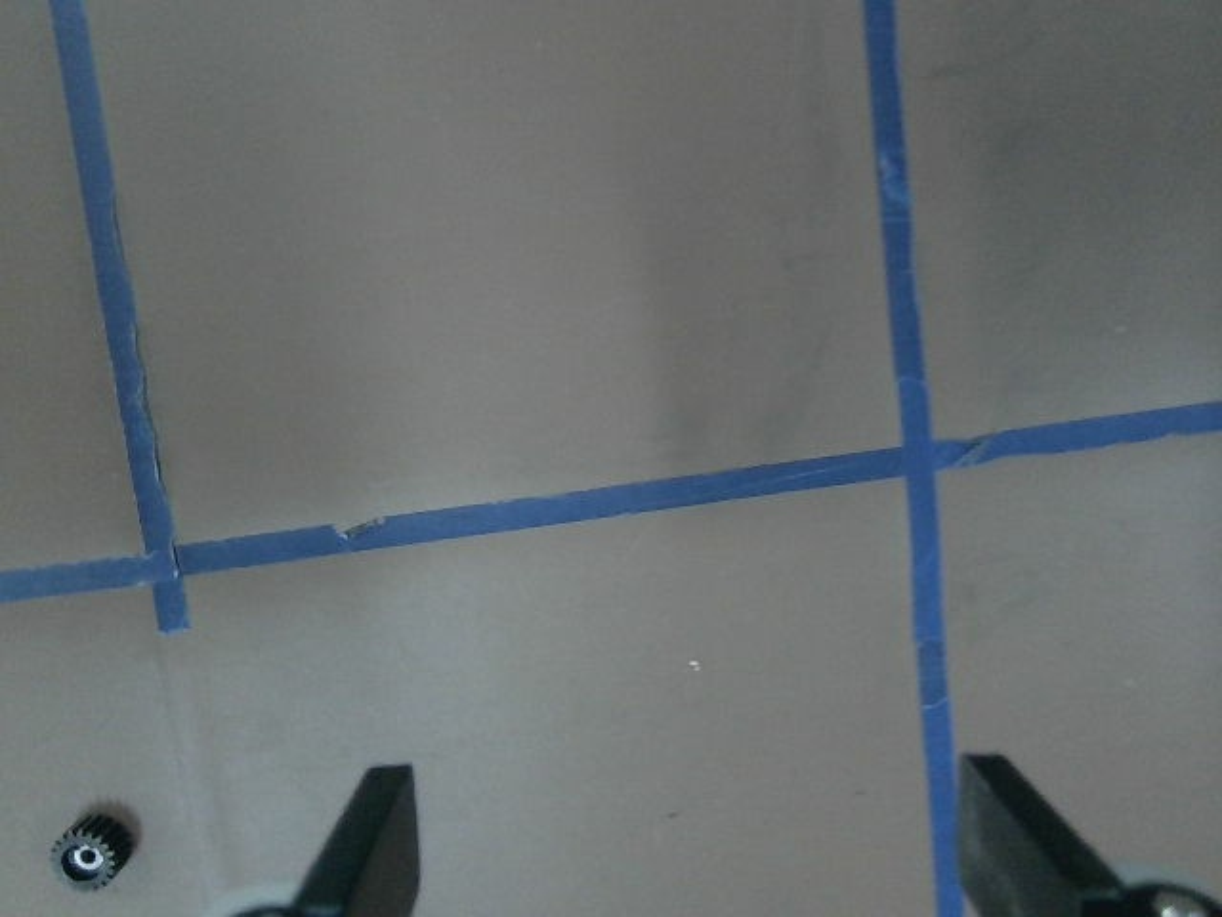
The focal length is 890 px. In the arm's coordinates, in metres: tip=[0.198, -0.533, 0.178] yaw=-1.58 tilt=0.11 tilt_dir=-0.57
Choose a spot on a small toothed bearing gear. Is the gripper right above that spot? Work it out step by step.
Small toothed bearing gear: pixel (90, 851)
Spot straight below the gripper: (622, 604)
Offset right in the picture ≈ -0.200 m
Offset up in the picture ≈ -0.087 m
Picture right, in the arm's axes = (cos(yaw), sin(yaw)) = (cos(-1.58), sin(-1.58)) = (-0.009, -1.000)
Picture up, in the arm's axes = (-sin(yaw), cos(yaw)) = (1.000, -0.009)
Move = offset right × picture right + offset up × picture up = -0.200 × (-0.009, -1.000) + (-0.087) × (1.000, -0.009) = (-0.085, 0.201) m
Target = tip + move = (0.198, -0.533) + (-0.085, 0.201) = (0.113, -0.332) m
Distance to move = √((-0.085)² + 0.201²) = 0.218 m
Lined up (within 0.02 m)? 0.218 ≥ 0.02, so no
